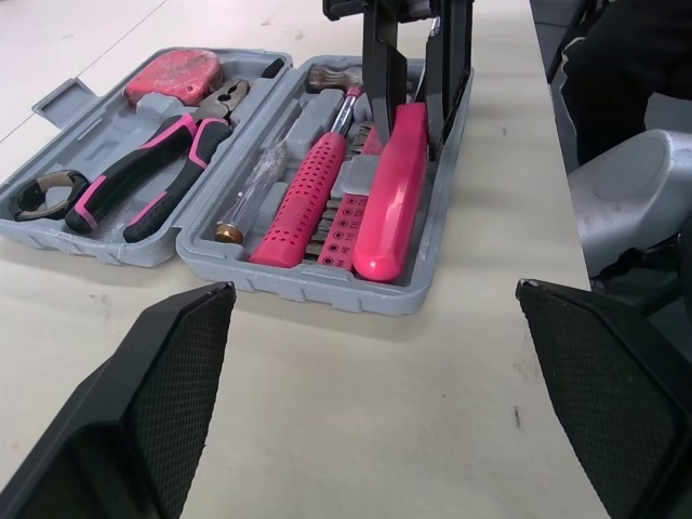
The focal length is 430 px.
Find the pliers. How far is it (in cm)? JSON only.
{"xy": [128, 180], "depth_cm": 23.1}
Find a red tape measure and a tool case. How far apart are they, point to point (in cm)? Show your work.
Red tape measure: at (173, 78), depth ≈ 29.2 cm
Tool case: at (314, 290), depth ≈ 17.4 cm
Offset in the image plane ≈ 17.1 cm
Depth offset = 29.2 − 17.4 = 11.8 cm
Distance = √(offset in the image plane² + depth offset²) = √(17.1² + 11.8²) = 20.8 cm
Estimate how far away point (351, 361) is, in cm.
17.3
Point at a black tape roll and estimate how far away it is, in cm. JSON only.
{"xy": [38, 195], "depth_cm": 23.9}
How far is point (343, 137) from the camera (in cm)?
24.2
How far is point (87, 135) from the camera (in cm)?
27.0
